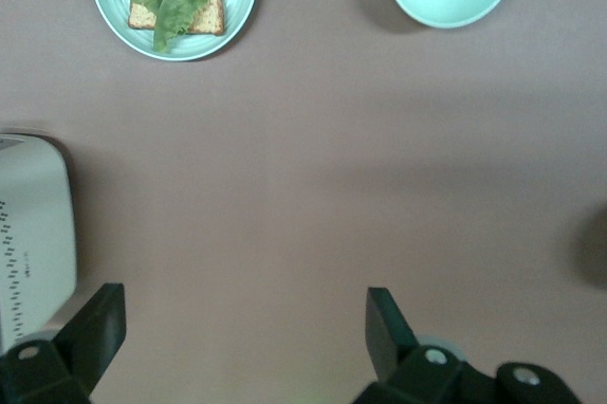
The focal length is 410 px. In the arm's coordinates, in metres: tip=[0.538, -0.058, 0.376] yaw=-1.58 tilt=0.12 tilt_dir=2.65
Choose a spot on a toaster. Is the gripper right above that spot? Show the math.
Toaster: pixel (1, 213)
Going straight down, the gripper lands at: (280, 145)
Gap right in the picture ≈ -0.287 m
Gap up in the picture ≈ -0.045 m
Picture right, in the arm's axes = (cos(yaw), sin(yaw)) = (cos(-1.58), sin(-1.58)) = (-0.009, -1.000)
Picture up, in the arm's axes = (-sin(yaw), cos(yaw)) = (1.000, -0.009)
Move = gap right * picture right + gap up * picture up = -0.287 * (-0.009, -1.000) + (-0.045) * (1.000, -0.009) = (-0.042, 0.287) m
New position = tip + move = (0.538, -0.058) + (-0.042, 0.287) = (0.496, 0.229) m
Length of the move = sqrt((-0.042)^2 + 0.287^2) = 0.290 m
Lined up (within 0.02 m)? 0.290 >= 0.02, so no
